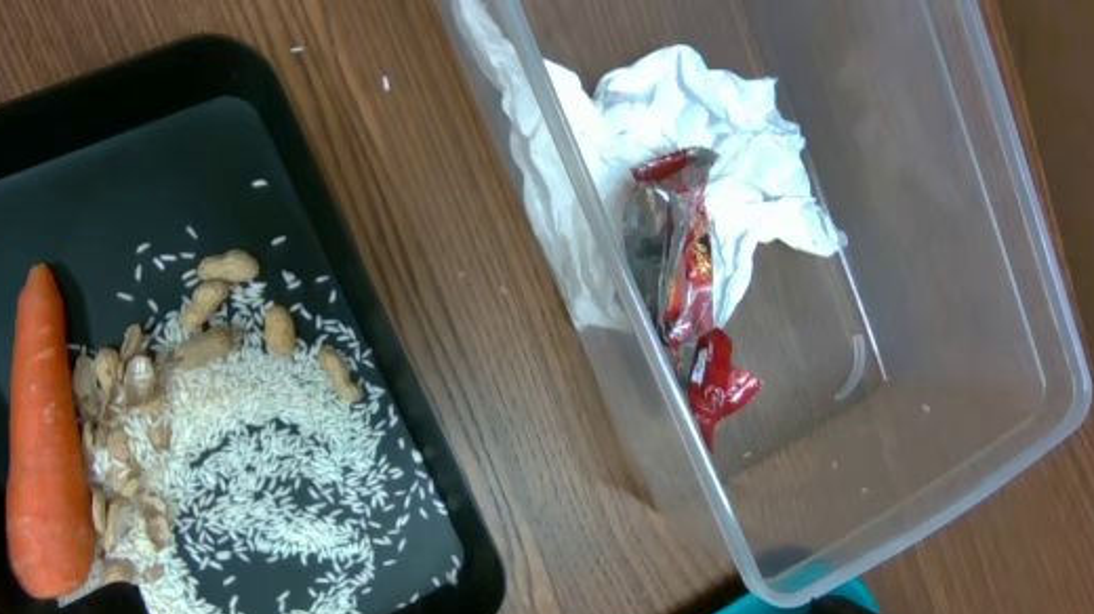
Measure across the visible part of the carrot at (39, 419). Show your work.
Actual size ≈ 12.9 cm
Opposite edges: (27, 279), (56, 595)
Size in pixels = √((56 − 27)² + (595 − 279)²) = 317 px
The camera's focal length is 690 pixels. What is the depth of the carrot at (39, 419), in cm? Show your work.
Depth = focal length × actual size / size in pixels = 690 × 12.9 / 317 = 28.1 cm
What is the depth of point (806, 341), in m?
0.380
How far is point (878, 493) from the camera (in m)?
0.398
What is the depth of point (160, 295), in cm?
29.8
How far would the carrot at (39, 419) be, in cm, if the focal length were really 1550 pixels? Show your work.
Depth = focal length × actual size / size in pixels = 1550 × 12.9 / 317 = 63.1 cm
